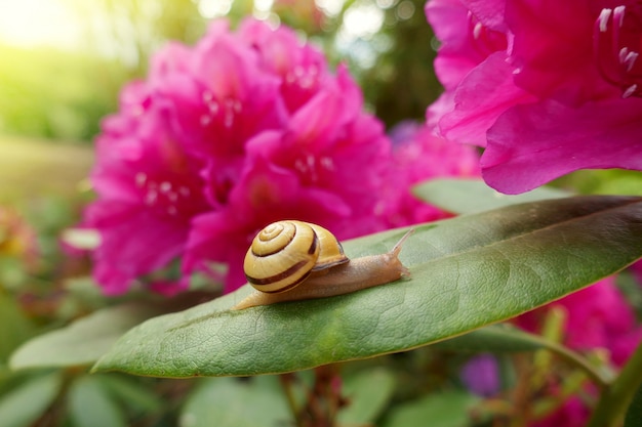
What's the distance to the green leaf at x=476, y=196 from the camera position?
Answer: 8.8 inches
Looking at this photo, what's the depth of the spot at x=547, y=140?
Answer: 6.7 inches
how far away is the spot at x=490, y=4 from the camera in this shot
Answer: 6.7 inches
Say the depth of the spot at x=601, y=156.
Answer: 6.5 inches
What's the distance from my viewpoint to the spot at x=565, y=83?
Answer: 6.7 inches
